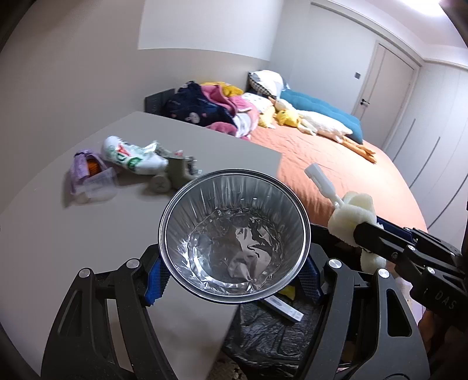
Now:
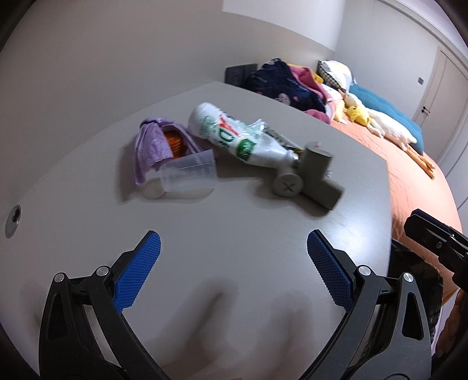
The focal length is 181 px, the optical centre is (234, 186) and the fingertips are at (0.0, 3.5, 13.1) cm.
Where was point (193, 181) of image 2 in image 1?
[104, 189]
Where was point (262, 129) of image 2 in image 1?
[155, 148]
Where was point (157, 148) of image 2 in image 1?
[81, 171]
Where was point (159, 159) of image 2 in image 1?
[81, 177]
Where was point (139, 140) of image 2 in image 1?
[73, 166]
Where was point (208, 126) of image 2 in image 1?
[110, 152]
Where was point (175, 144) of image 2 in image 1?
[93, 167]
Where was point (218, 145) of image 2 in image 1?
[117, 164]
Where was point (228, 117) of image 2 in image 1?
[125, 144]
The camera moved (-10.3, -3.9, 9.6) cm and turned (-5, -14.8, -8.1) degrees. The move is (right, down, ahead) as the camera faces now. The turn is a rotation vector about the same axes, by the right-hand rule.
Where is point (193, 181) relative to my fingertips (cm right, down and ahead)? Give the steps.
Match in image 1: (104, 189)
Lens distortion: too large to triangulate
Depth ≈ 19.2 cm
Right of the camera ≈ -4.5 cm
Down from the camera ≈ -0.5 cm
Offset = (right, down, depth) - fingertips = (-4.5, -0.5, 19.2) - (0.0, 3.5, 13.1) = (-4.5, -4.0, 6.1) cm
Between the fingers? no
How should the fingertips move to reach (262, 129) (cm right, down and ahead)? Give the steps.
Match in image 1: (155, 148)
Lens distortion: too large to triangulate
Depth ≈ 26.8 cm
Right of the camera ≈ 4.3 cm
Down from the camera ≈ -8.7 cm
Offset = (right, down, depth) - fingertips = (4.3, -8.7, 26.8) - (0.0, 3.5, 13.1) = (4.3, -12.2, 13.7) cm
Between the fingers? no
